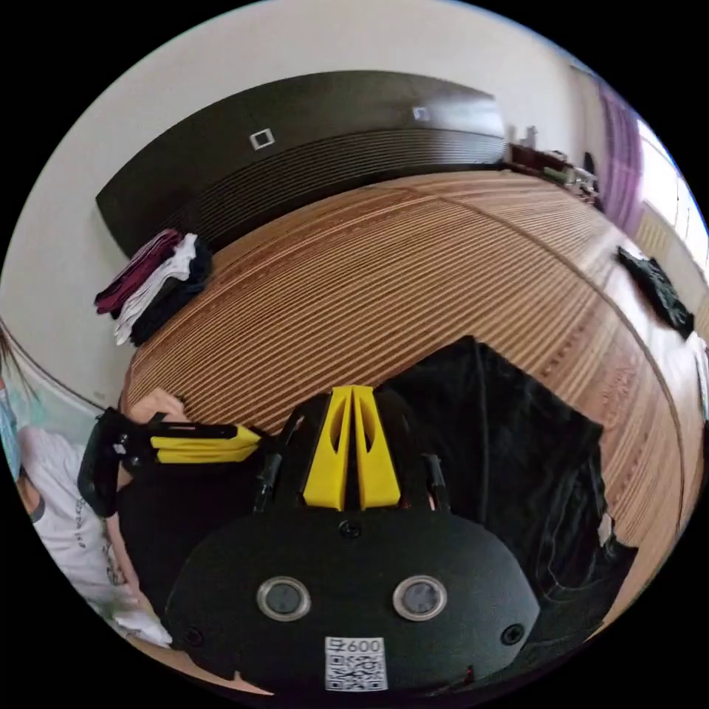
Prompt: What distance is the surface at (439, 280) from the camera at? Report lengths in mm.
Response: Its depth is about 444mm.

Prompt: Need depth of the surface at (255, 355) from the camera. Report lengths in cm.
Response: About 45.7cm.

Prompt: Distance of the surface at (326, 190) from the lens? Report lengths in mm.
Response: 1066mm or so.

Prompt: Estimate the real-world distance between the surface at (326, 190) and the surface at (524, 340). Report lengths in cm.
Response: roughly 140.8cm

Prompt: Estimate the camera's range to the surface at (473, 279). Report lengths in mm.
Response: It's 419mm away.

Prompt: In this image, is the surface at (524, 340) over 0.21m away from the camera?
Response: Yep

